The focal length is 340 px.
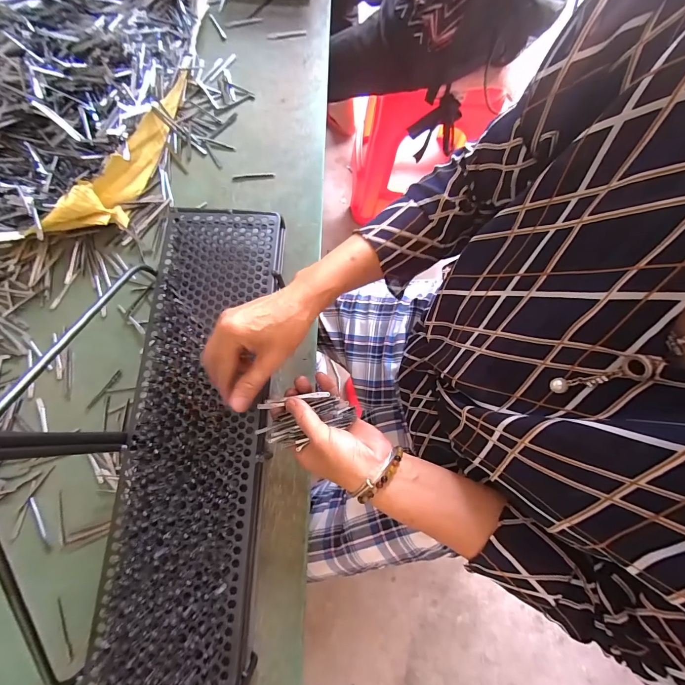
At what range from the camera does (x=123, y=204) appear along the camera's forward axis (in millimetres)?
504

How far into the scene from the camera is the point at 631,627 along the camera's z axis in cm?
22.2

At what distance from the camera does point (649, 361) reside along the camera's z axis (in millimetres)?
183

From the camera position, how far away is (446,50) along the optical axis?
690mm

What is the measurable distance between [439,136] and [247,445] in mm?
1452

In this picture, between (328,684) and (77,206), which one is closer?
(77,206)

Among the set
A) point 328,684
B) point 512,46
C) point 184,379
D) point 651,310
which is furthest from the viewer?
point 328,684

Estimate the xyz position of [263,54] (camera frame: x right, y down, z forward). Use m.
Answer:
(-0.145, -0.527, 0.624)

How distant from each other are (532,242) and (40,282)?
62.2cm

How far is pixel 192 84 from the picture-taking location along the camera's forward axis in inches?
23.07

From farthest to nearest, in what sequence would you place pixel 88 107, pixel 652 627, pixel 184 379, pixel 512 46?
pixel 512 46 → pixel 88 107 → pixel 184 379 → pixel 652 627

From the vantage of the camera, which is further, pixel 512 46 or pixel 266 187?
pixel 512 46

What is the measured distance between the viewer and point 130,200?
1.688 ft

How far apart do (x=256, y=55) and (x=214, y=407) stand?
648mm

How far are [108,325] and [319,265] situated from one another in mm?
338

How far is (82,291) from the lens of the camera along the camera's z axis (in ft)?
1.58

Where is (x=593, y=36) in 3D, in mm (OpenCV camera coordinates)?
(145, -176, 204)

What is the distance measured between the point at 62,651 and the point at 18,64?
77.5cm

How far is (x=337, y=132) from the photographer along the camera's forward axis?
135.3 centimetres

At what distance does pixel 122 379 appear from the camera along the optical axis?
44.4 centimetres

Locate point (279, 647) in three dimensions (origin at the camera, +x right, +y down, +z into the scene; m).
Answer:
(-0.071, 0.345, 0.367)

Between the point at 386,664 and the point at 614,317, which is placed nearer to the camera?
the point at 614,317
